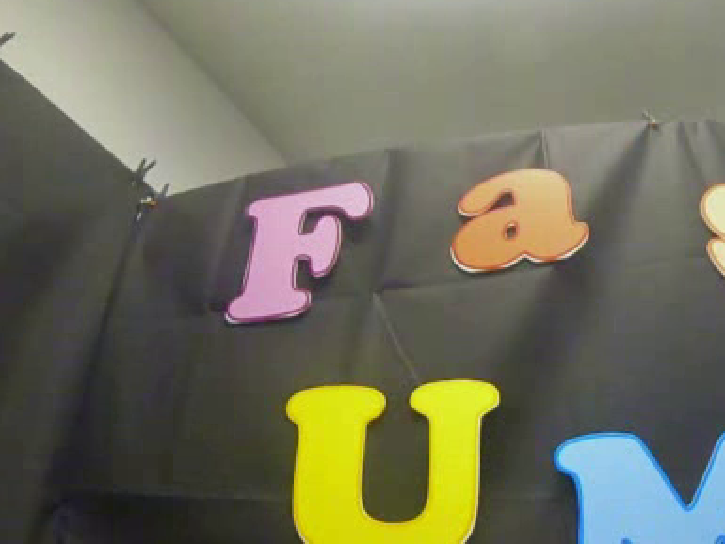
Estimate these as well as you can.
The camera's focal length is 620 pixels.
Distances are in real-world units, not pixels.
How far is pixel (96, 38) away from pixel (563, 354)? A rough figure will do. Answer in a sentence.
Answer:
From pixel (96, 38) to pixel (563, 354) it is 2.0m.
I need to know: is pixel (96, 38) nearer the camera than pixel (509, 98) is? True or false?
Answer:
True
Camera-to-pixel (4, 443) range? A rough figure will do. Answer in a sentence.
Answer:
Seen from the camera, pixel (4, 443) lies at a depth of 0.9m.
From this vantage point, how far off is pixel (563, 354)? A rough figure will do. Answer in a sentence.
Answer:
From the lens, pixel (563, 354) is about 0.9m away.
What depth does the camera see pixel (181, 91) at? A rough figure will do. Answer in a sentence.
Answer:
Along the camera's viewing axis, pixel (181, 91) is 2.4m out.
For this image, determine the depth of pixel (396, 29). A rough figure will do. Answer in a sentence.
Answer:
In camera coordinates, pixel (396, 29) has a depth of 2.2m.
